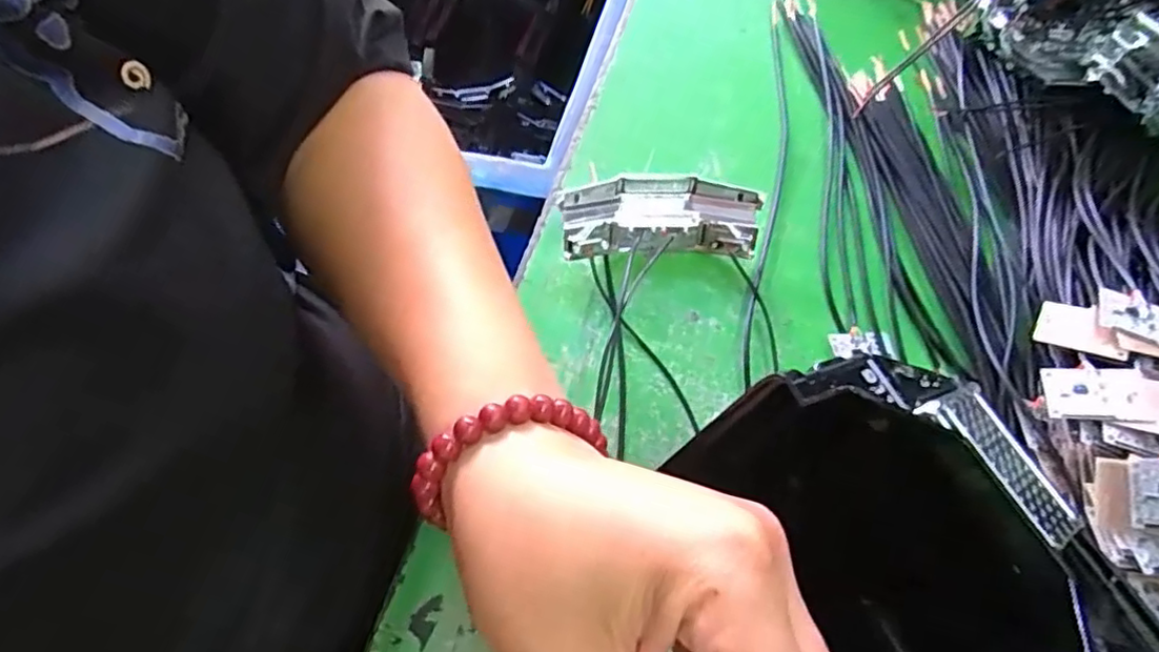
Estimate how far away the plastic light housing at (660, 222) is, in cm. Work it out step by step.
Edge pixels: (559, 210), (762, 207)
Physical size: about 10.2 cm
Apparent size = sqrt((762 - 559)^2 + (210 - 207)^2) = 203 px
Focal length: about 670 px
Depth = focal length * physical size / apparent size = 670 * 10.2 / 203 = 33.7 cm
